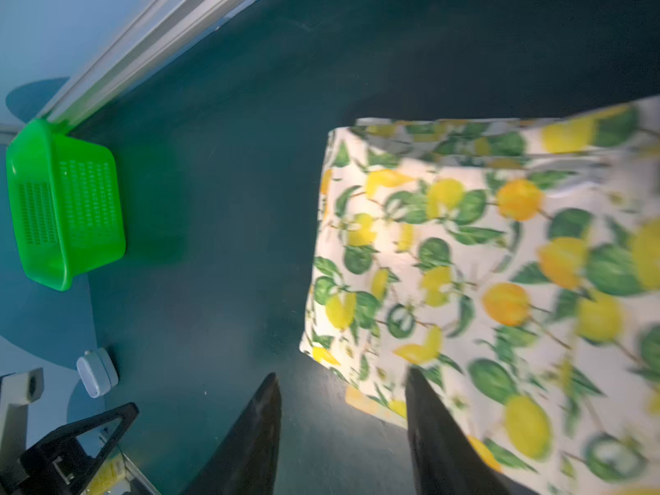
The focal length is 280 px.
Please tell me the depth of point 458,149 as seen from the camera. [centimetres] Approx. 16.6 cm.
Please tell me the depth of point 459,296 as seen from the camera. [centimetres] Approx. 15.7 cm.
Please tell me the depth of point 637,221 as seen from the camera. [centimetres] Approx. 11.1 cm.
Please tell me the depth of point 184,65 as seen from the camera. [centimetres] Approx. 36.2 cm.
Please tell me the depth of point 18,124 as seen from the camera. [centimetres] Approx. 57.6 cm.
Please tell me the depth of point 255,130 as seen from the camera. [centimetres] Approx. 30.2 cm.
